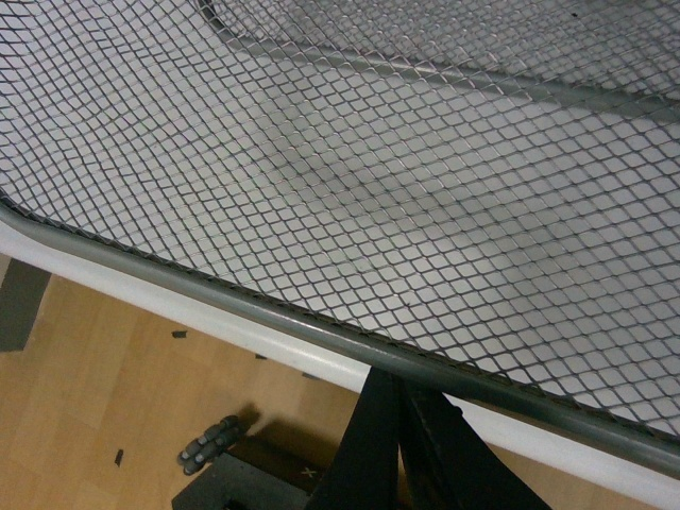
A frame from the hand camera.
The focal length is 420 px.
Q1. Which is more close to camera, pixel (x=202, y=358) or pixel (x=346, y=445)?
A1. pixel (x=346, y=445)

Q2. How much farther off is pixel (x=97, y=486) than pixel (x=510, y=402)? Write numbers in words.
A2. eighty-nine centimetres

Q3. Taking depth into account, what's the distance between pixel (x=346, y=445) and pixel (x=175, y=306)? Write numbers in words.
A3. fifteen centimetres

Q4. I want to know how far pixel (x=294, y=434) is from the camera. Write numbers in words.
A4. eighty-seven centimetres

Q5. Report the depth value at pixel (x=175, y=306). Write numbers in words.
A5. twenty centimetres

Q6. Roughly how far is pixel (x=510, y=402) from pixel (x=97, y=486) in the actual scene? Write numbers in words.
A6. one hundred eighteen centimetres

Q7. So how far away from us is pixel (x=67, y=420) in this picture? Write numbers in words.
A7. one hundred centimetres

